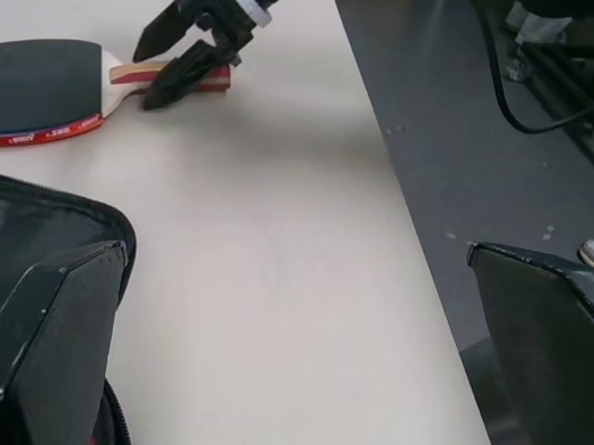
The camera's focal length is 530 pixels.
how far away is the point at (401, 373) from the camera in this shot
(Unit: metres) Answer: Approximately 0.271 m.
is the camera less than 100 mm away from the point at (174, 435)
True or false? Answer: False.
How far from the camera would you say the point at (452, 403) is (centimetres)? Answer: Approximately 26.3 cm.
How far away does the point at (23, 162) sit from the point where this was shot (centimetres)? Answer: Approximately 35.2 cm.
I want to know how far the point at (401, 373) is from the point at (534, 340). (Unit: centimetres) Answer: Approximately 19.6 cm.
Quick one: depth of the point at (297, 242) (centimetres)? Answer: Approximately 32.8 cm.
